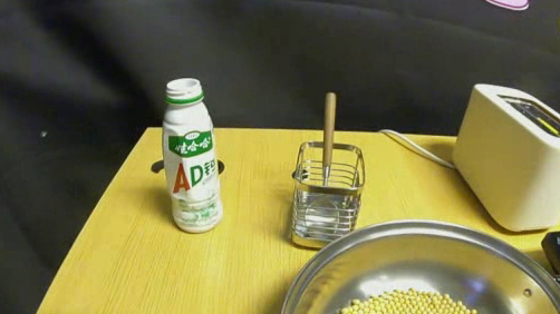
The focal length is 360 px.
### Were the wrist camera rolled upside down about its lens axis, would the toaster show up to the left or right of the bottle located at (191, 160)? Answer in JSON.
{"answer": "left"}

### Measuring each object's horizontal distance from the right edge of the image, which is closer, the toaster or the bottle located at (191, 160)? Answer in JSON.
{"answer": "the toaster"}

